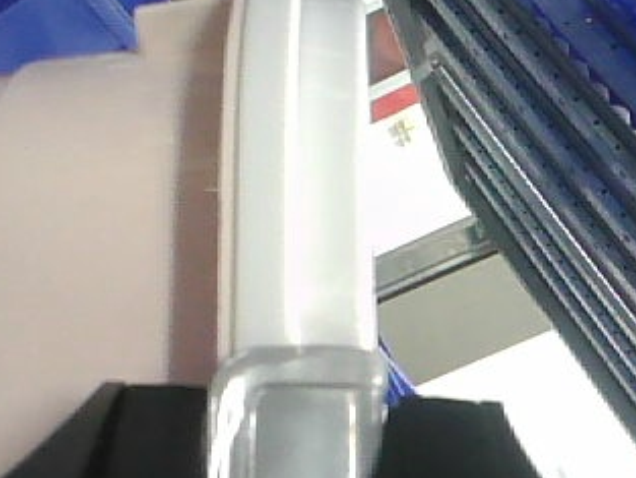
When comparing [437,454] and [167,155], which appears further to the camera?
[167,155]

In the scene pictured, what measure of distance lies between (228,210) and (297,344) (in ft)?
0.063

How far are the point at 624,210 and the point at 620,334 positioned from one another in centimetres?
30.2

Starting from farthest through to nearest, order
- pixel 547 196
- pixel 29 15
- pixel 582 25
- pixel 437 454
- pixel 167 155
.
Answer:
pixel 547 196 > pixel 582 25 > pixel 29 15 > pixel 167 155 > pixel 437 454

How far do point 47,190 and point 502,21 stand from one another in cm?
106.0

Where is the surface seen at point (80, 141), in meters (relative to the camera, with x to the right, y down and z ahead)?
(-0.033, -0.013, 0.136)

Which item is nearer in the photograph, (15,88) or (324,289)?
(324,289)

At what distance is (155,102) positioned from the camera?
0.456 ft

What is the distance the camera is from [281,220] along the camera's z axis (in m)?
0.113

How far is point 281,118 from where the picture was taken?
12.0cm

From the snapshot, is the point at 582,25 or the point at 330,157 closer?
the point at 330,157

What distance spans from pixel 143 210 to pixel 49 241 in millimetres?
13

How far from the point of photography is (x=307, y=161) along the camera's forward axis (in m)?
0.118

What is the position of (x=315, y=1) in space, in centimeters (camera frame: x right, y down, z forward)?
(0.0, -3.2, 13.4)

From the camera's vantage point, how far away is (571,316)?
5.154 feet

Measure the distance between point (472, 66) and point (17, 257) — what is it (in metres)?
1.340

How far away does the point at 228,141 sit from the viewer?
0.120 metres

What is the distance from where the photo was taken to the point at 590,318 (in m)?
1.506

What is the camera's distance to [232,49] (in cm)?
12.8

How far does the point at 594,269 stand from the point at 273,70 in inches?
50.91

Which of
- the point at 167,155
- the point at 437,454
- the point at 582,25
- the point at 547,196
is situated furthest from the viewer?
the point at 547,196

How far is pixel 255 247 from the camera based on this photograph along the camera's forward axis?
0.112 meters

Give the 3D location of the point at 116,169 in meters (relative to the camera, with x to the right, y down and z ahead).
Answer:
(-0.027, -0.009, 0.133)
